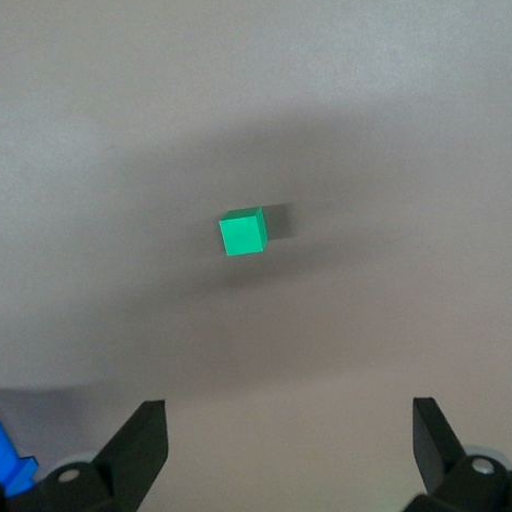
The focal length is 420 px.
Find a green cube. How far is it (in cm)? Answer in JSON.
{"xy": [244, 230], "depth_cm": 38.8}
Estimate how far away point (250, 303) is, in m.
0.45
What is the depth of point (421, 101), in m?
0.38
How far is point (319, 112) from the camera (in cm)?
38.0
